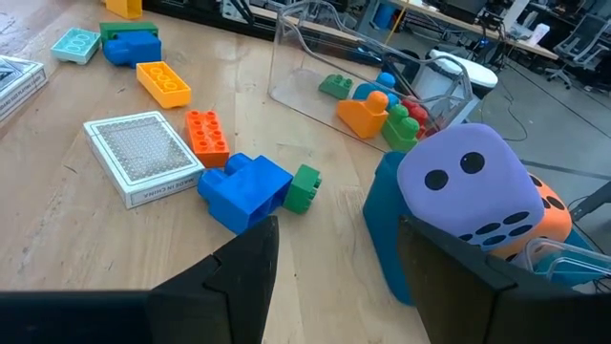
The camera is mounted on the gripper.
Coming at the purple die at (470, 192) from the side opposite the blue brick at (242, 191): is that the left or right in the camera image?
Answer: right
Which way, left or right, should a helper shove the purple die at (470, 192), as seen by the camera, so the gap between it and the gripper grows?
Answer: right
